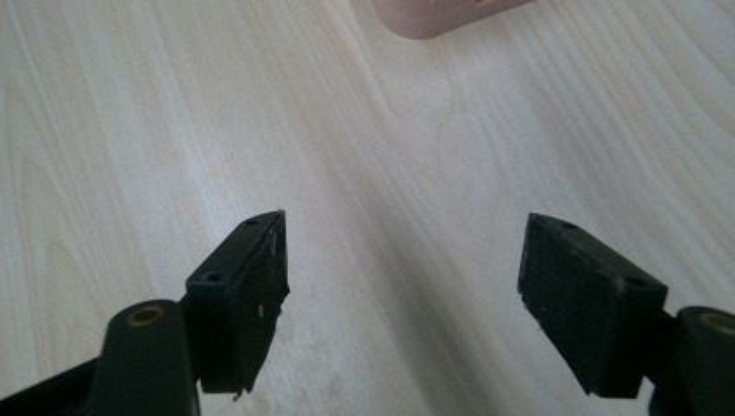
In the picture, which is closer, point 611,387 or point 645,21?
point 611,387

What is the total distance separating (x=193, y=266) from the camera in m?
0.157

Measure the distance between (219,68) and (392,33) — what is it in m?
0.081

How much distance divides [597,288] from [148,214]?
0.168m

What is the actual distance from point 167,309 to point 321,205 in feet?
0.310

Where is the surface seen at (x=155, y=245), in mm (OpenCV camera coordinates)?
(-91, 16, 161)

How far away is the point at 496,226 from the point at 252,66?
12.8 centimetres

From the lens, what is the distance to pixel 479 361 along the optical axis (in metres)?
0.140

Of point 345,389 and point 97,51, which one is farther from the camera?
point 97,51

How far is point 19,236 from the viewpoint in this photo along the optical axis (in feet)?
0.550

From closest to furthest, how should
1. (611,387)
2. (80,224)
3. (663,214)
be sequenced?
(611,387)
(663,214)
(80,224)

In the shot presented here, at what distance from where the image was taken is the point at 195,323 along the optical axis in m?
0.065

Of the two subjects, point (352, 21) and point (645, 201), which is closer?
point (645, 201)

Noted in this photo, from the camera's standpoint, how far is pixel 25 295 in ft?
0.534

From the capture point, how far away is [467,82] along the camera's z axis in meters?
0.159

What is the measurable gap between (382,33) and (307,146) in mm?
61

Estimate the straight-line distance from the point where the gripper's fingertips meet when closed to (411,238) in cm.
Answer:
3.9

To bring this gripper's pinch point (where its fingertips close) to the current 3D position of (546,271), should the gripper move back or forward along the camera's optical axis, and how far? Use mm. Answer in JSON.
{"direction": "back", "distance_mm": 30}

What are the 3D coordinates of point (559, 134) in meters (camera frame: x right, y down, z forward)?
(0.078, -0.030, 0.151)

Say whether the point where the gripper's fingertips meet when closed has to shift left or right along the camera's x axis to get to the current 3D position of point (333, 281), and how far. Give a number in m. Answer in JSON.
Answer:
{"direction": "left", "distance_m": 0.022}

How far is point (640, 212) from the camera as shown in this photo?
0.469 ft

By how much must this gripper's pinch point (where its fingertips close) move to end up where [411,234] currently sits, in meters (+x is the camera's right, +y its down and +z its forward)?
(0.009, 0.002, 0.038)

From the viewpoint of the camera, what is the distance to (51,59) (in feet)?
0.600

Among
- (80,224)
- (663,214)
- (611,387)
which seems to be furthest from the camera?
(80,224)

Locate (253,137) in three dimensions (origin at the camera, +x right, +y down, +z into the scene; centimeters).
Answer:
(-4.9, -3.1, 16.5)

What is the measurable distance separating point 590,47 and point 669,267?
9.3 centimetres

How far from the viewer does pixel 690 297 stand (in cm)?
13.6
